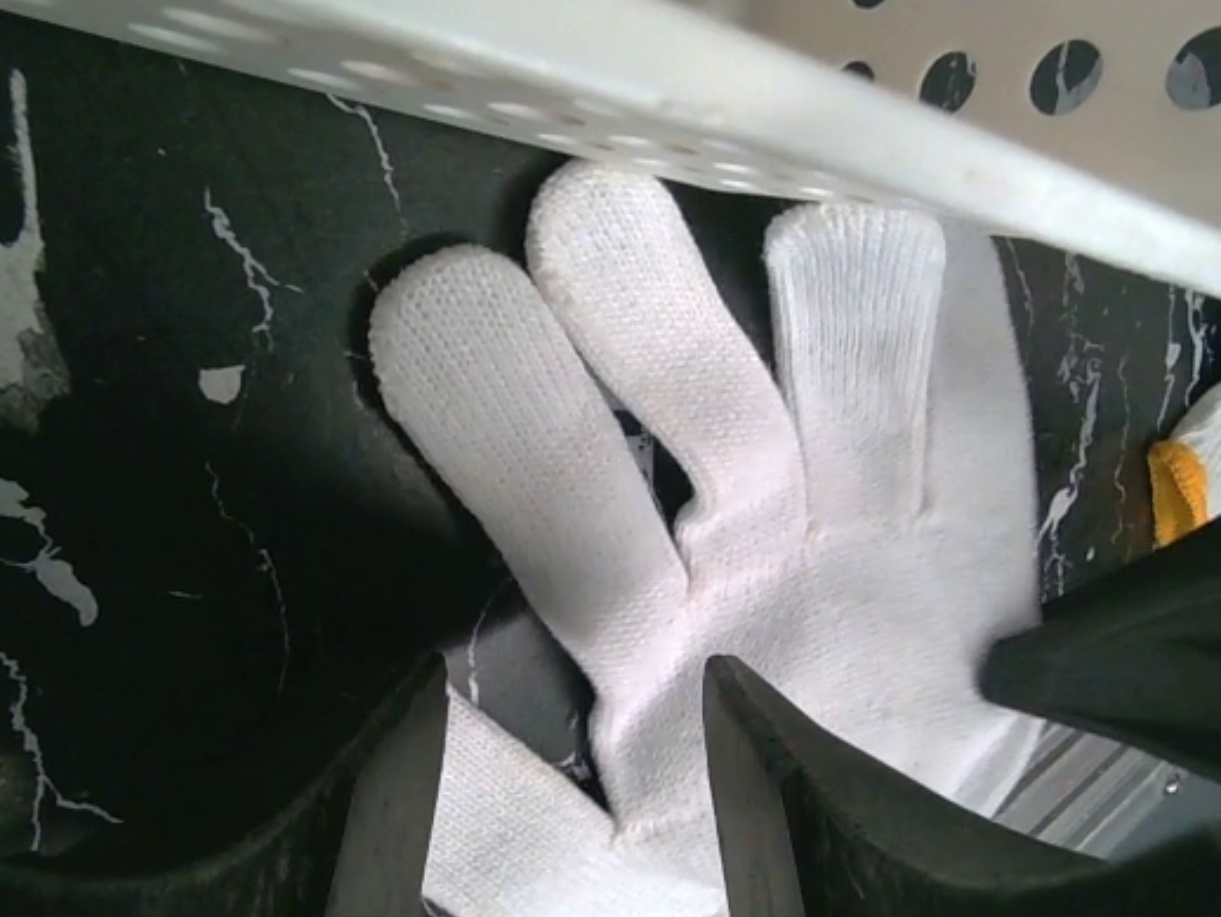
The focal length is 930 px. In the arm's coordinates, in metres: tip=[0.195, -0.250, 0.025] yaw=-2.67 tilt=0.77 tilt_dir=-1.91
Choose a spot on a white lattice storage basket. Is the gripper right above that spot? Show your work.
White lattice storage basket: at (1146, 126)
Going straight down, the gripper lands at: (519, 637)
Error right in the image ≈ 0.043 m
Error up in the image ≈ 0.079 m
Image right, in the arm's axes = (cos(yaw), sin(yaw)) = (cos(-2.67), sin(-2.67)) = (-0.891, -0.454)
Image up, in the arm's axes = (-sin(yaw), cos(yaw)) = (0.454, -0.891)
Move = error right × image right + error up × image up = 0.043 × (-0.891, -0.454) + 0.079 × (0.454, -0.891) = (-0.002, -0.090) m
Target = tip + move = (0.195, -0.250) + (-0.002, -0.090) = (0.193, -0.340) m
Distance to move = √((-0.002)² + (-0.090)²) = 0.090 m
Lined up (within 0.02 m)? 0.090 ≥ 0.02, so no
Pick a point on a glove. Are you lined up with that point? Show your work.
Glove: at (847, 550)
Going straight down, the gripper lands at: (519, 637)
Error right in the image ≈ 0.069 m
Error up in the image ≈ 0.005 m
Image right, in the arm's axes = (cos(yaw), sin(yaw)) = (cos(-2.67), sin(-2.67)) = (-0.891, -0.454)
Image up, in the arm's axes = (-sin(yaw), cos(yaw)) = (0.454, -0.891)
Move = error right × image right + error up × image up = 0.069 × (-0.891, -0.454) + 0.005 × (0.454, -0.891) = (-0.059, -0.036) m
Target = tip + move = (0.195, -0.250) + (-0.059, -0.036) = (0.136, -0.286) m
Distance to move = √((-0.059)² + (-0.036)²) = 0.069 m
Lined up (within 0.02 m)? 0.069 ≥ 0.02, so no
